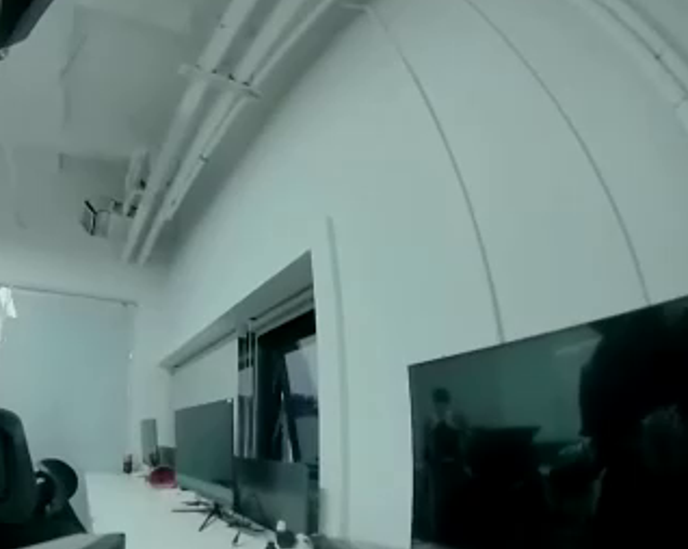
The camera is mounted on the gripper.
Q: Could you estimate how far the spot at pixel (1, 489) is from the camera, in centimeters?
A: 19.8 cm
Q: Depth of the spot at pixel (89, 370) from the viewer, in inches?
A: 80.4 in
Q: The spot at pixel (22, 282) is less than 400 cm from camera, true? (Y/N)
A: Y
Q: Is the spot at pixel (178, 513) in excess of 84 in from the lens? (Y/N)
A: N
